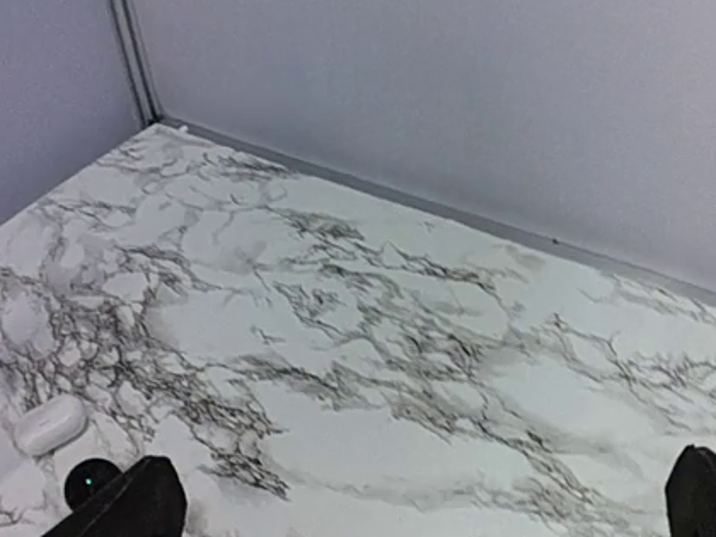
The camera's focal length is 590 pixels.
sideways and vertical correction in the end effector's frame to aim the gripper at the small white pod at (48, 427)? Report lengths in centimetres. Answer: 29.0 to the left, 23.4 down
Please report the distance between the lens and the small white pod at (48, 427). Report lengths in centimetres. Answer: 36.9
